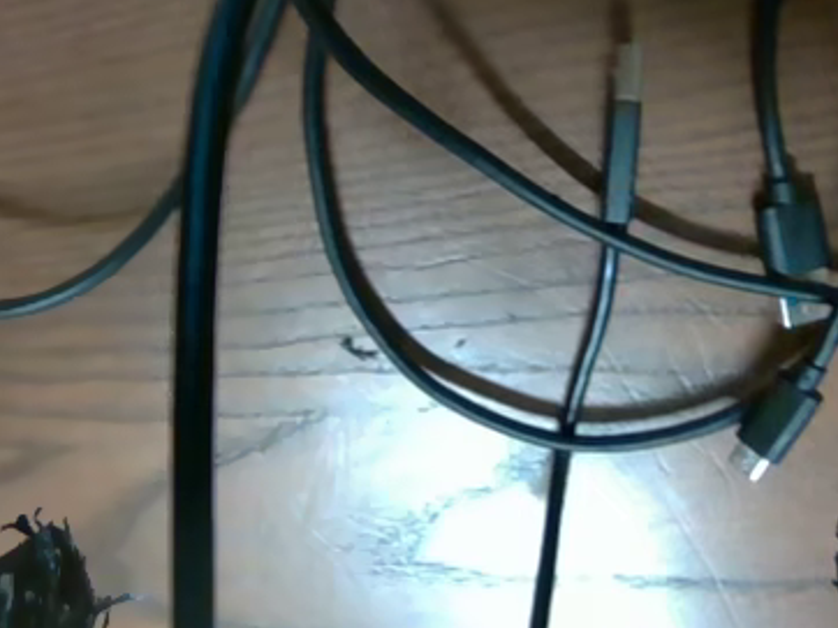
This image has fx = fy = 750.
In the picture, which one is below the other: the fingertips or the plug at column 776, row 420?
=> the fingertips
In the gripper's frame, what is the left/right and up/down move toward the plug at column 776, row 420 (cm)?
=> 7.9 right, then 2.9 down
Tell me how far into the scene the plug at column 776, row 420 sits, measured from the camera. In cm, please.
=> 17.9
